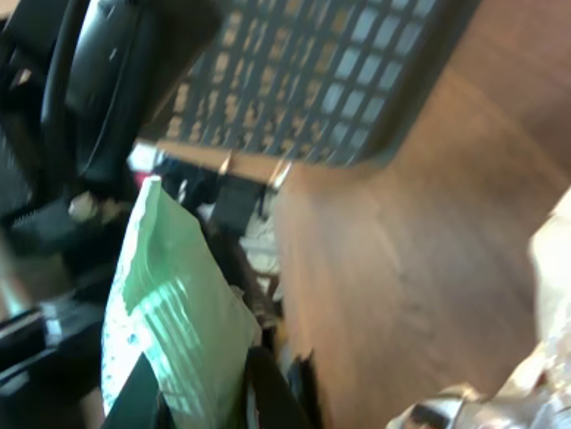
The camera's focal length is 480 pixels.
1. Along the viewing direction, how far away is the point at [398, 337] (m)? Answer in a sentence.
Its depth is about 0.446 m.
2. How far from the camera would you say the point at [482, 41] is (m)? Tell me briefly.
About 0.431 m from the camera.
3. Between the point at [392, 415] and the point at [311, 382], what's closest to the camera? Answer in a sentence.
The point at [392, 415] is closest.
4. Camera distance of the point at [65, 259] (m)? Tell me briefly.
Roughly 0.122 m from the viewpoint.
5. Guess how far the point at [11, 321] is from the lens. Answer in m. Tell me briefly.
Looks like 0.131 m.
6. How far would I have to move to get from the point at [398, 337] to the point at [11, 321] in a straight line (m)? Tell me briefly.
About 0.370 m apart.
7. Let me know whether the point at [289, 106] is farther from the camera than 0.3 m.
yes
